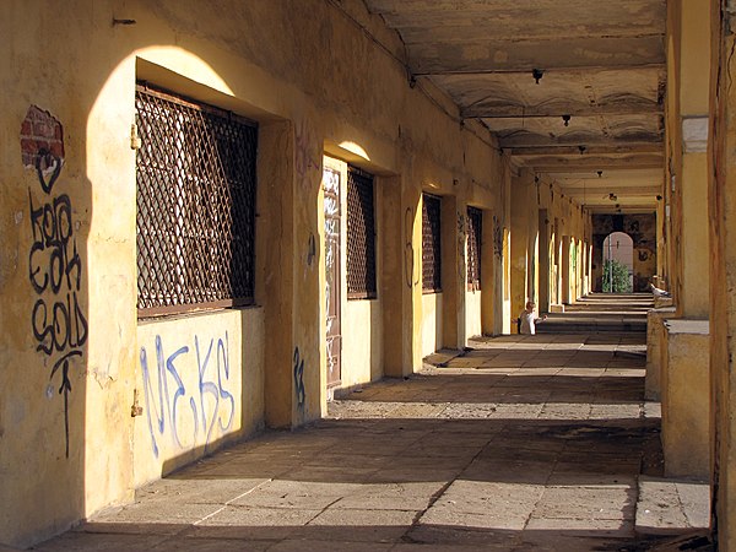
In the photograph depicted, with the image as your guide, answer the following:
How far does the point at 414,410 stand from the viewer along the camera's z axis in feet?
34.4

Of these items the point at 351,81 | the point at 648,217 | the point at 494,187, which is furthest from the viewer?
the point at 648,217

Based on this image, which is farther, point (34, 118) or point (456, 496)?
point (456, 496)

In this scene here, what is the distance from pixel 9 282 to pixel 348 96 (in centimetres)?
617

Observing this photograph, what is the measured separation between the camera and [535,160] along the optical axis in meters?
24.6

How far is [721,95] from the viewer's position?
14.9 ft

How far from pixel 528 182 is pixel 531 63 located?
12.2 meters

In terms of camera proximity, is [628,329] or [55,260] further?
[628,329]

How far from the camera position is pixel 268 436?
8766mm

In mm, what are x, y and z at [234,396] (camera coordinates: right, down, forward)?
(-1017, 924, 8344)

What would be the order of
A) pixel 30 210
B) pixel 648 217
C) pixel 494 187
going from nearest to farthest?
1. pixel 30 210
2. pixel 494 187
3. pixel 648 217

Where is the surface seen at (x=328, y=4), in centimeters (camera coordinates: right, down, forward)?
(-37, -252, 1012)

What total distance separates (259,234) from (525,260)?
1597cm

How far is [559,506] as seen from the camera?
20.4 ft

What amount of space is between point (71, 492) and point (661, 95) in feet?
41.3

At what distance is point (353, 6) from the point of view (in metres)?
11.0

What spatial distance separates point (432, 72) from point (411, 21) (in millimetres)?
1230

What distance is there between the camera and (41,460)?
5297mm

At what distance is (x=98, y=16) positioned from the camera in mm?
5930

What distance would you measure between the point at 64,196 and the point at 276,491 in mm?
2241

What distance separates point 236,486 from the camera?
22.1 feet

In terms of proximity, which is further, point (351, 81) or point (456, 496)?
point (351, 81)

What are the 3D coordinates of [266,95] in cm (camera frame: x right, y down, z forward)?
(-78, -139, 841)
